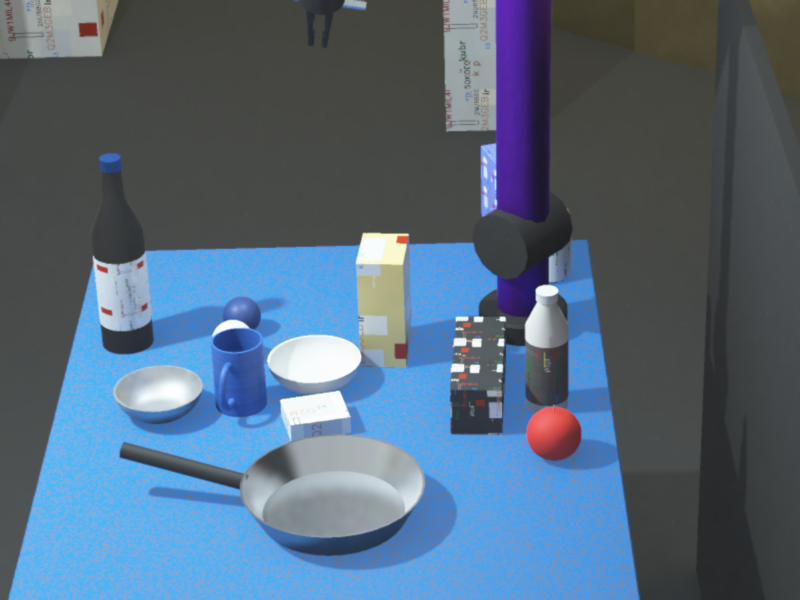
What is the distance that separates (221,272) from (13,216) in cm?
176.0

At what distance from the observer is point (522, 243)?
3.29 metres

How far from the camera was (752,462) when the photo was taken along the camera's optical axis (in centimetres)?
321.9

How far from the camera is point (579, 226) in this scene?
512.3 centimetres

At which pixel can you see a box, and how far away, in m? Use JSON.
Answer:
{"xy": [384, 300], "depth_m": 3.279}

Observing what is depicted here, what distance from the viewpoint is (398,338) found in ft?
10.85

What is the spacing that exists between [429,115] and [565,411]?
104.28 inches

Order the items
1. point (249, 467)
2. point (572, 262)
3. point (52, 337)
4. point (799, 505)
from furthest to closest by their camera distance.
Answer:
point (52, 337) > point (572, 262) > point (249, 467) > point (799, 505)

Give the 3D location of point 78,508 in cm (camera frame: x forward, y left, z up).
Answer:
(303.9, 42.3, -27.4)

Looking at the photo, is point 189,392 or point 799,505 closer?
point 799,505

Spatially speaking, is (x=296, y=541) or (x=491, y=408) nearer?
(x=296, y=541)

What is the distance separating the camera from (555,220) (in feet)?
10.93

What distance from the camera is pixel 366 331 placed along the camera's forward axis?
10.849 feet

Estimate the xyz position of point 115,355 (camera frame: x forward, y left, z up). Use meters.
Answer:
(3.386, 0.417, -0.081)

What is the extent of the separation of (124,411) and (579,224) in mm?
2110

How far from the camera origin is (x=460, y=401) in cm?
314.3

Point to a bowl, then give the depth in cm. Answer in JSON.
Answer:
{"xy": [158, 393], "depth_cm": 327.3}

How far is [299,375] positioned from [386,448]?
287 millimetres

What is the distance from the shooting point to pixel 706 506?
3.80 meters
